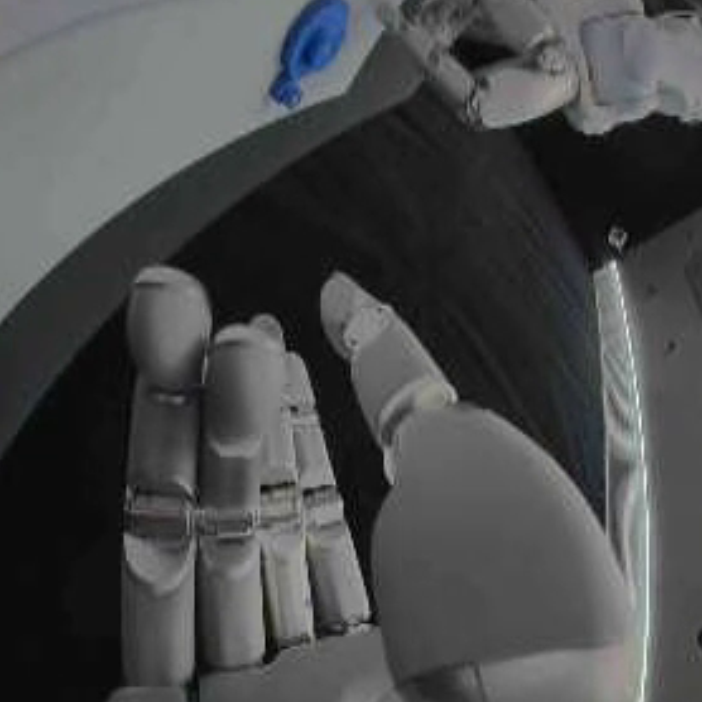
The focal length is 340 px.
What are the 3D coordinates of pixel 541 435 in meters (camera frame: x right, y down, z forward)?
(0.768, 0.250, 1.215)

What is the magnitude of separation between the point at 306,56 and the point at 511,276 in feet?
4.846

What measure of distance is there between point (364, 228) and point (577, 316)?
1756 millimetres

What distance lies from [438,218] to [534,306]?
2.234 ft

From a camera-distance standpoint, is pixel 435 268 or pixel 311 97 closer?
pixel 311 97

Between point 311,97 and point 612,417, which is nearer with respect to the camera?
point 311,97

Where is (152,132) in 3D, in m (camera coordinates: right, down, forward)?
(-0.110, -0.102, 0.163)

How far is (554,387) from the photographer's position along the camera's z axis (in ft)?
4.681

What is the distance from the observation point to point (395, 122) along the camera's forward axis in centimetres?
132.5

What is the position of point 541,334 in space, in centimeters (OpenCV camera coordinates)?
(92.1, -9.3, 150.6)

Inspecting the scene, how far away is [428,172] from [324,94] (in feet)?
3.616

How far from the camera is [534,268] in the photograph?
1.696 metres

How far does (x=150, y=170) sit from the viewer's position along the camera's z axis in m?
0.184

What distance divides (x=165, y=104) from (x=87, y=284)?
11.7cm

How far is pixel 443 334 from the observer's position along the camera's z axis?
103.4 cm

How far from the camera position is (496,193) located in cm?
169.4

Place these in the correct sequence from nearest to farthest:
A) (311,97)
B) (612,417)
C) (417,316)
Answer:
(311,97)
(417,316)
(612,417)

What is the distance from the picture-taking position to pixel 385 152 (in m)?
1.196

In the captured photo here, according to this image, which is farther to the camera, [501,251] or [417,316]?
[501,251]

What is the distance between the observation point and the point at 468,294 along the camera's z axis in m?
1.200

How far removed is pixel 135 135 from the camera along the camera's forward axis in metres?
0.149

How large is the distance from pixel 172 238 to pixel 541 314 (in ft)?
5.623

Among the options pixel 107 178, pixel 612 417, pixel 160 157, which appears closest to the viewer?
pixel 107 178
